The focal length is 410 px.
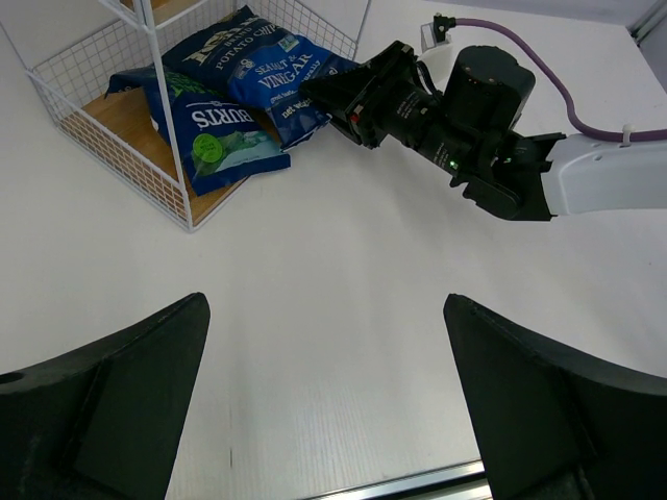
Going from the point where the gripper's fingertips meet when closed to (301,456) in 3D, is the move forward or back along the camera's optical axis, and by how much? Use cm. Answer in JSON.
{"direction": "forward", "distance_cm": 21.7}

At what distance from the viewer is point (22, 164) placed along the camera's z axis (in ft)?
1.378

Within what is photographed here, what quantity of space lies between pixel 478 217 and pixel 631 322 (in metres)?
0.234

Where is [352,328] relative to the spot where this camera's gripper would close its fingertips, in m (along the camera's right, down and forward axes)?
(0.020, 0.059, 0.277)

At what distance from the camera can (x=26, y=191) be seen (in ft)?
1.342

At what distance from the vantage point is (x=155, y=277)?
403 mm

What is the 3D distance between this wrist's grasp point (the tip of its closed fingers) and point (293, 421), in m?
0.268

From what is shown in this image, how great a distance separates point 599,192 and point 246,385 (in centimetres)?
35.6

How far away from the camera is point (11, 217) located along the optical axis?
39.5 cm

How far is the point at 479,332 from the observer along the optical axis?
0.119 meters

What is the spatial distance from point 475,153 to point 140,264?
34.8cm

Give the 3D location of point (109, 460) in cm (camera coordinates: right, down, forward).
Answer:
(-4.7, 4.3, 8.4)

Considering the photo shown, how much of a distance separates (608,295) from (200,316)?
0.554 m

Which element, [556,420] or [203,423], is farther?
[203,423]

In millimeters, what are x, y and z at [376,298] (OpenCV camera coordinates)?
(46, 49, 447)

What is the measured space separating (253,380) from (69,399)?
0.328 meters

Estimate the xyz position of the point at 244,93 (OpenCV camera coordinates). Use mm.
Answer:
(-100, -176, 443)

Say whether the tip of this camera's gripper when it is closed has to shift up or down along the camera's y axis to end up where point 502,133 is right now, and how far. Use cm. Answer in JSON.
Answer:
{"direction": "up", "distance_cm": 12.9}

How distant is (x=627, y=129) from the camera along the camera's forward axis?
1.094ft

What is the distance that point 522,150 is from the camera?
1.239 feet

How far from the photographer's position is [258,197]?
46.6 centimetres

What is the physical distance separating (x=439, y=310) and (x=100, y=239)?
0.366m

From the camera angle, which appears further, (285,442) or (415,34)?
(415,34)

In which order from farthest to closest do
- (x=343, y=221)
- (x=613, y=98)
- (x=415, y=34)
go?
(x=613, y=98) > (x=415, y=34) > (x=343, y=221)

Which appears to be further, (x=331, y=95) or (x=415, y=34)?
(x=415, y=34)

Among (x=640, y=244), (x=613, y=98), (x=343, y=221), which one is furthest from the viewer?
(x=613, y=98)

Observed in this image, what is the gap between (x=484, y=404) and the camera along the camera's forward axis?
11.6 centimetres
